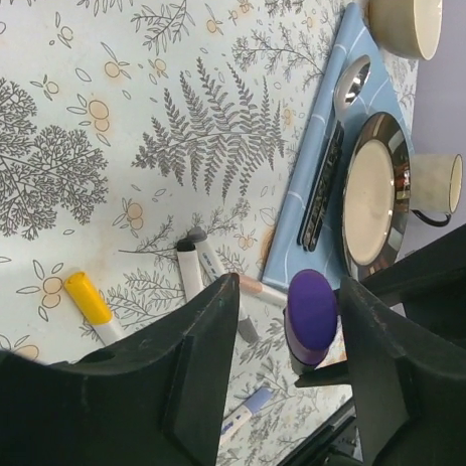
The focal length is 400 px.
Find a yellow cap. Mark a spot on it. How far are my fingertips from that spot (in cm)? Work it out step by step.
Where the fingertips would meet: at (288, 286), depth ~ 14.9 cm
Yellow cap: at (80, 287), depth ~ 20.7 cm
Forward = object depth - fingertip depth = 20.7 - 14.9 = 5.8 cm
Right of the fingertips ~ -11.1 cm
Down from the fingertips ~ 0.8 cm
Straight-line distance = sqrt(forward**2 + right**2 + down**2) = sqrt(5.8**2 + (-11.1)**2 + 0.8**2) = 12.5 cm
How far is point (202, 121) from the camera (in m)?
0.273
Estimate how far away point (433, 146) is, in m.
0.688
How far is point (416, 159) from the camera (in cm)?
59.4
